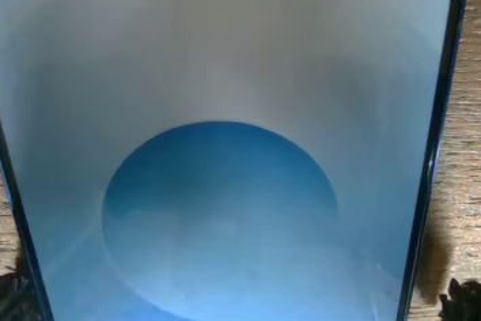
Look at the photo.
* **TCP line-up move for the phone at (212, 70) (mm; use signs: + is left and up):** (5, 52)
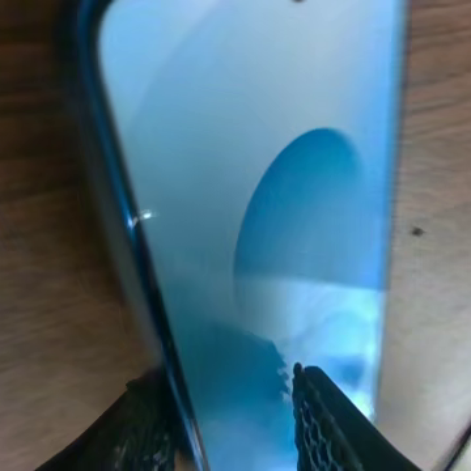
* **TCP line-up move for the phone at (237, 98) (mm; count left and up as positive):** (1, 60)
